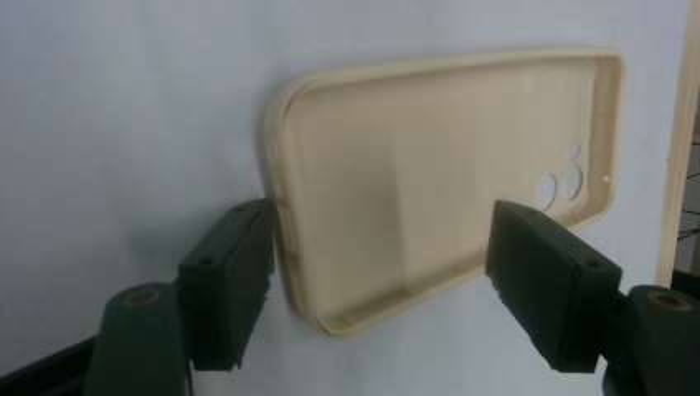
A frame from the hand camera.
Can you tell me whether the beige phone case @ [428, 165] or pixel [339, 98] is closer to the camera? pixel [339, 98]
is pixel [471, 353] further away than 9 cm from cam
True or false? true
Report the depth value at pixel [411, 183]. (in cm) 12.9
distance from the beige phone case @ [428, 165] to pixel [411, 183] (cm)? 0.9
